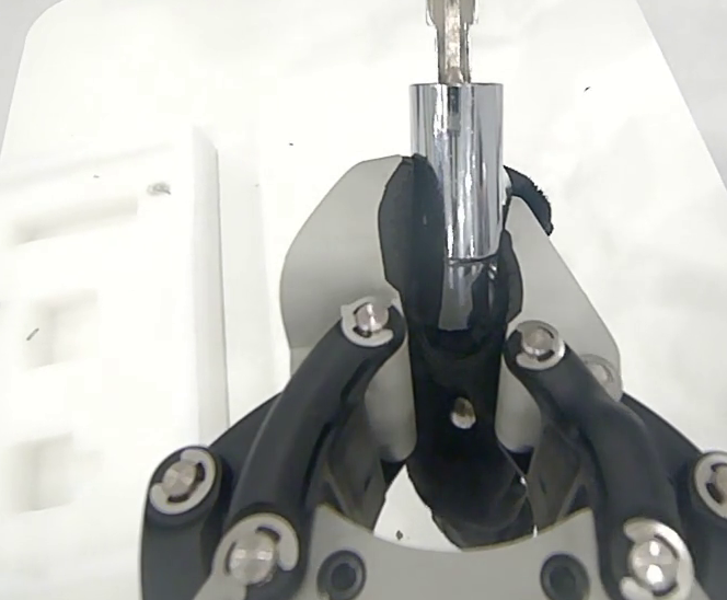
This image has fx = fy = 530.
(1) For the log: distance between the point at [141, 401] and the point at [261, 228]?
a: 23 cm b: 35 cm c: 14 cm d: 9 cm
Solution: c
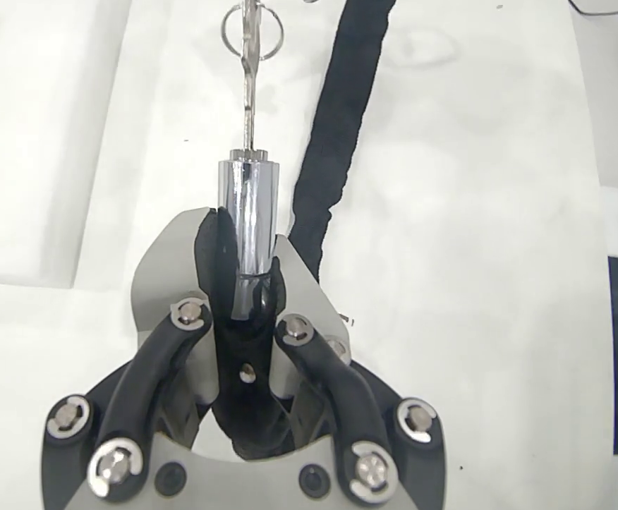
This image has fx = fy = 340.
(2) For the log: distance between the point at [365, 439] and the point at [607, 271]?
a: 20 cm b: 48 cm c: 75 cm d: 31 cm
Solution: d
